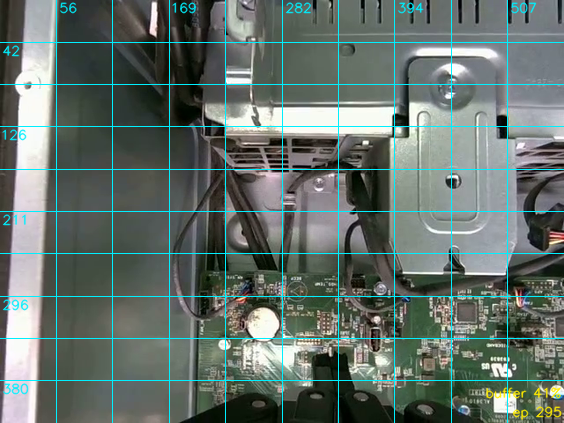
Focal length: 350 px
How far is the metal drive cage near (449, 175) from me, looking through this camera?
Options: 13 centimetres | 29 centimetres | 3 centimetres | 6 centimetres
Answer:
13 centimetres
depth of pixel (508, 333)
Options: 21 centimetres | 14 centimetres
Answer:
21 centimetres
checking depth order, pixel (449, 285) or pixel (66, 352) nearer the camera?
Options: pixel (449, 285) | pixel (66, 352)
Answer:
pixel (66, 352)
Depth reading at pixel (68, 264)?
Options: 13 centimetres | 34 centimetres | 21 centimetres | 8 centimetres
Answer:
8 centimetres
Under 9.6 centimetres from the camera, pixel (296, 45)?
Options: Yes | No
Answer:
No
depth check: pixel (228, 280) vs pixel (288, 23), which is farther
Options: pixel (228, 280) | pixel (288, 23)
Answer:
pixel (228, 280)
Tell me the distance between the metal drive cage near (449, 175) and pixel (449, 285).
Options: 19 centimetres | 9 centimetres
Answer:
9 centimetres
